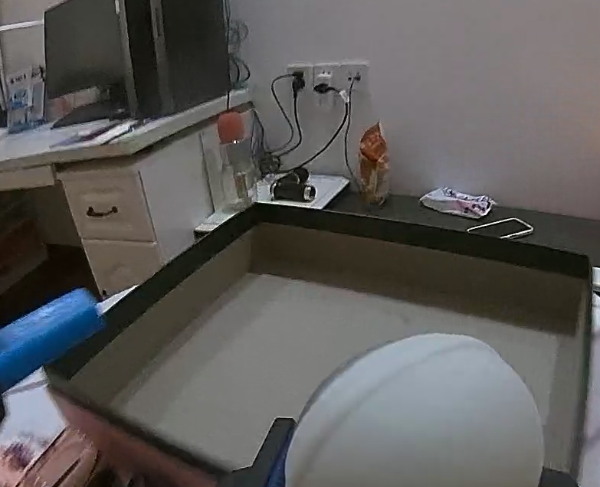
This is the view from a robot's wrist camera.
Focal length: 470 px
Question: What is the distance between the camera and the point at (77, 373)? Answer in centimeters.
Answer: Approximately 25.7 cm.

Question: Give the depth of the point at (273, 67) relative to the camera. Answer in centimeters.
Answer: Around 133.7 cm.

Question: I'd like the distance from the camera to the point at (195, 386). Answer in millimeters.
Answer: It's roughly 287 mm from the lens.

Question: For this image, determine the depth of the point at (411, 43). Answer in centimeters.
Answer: About 114.0 cm.

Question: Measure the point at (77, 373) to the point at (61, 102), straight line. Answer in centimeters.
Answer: ~180.4 cm

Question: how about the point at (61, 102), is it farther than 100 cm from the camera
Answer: yes

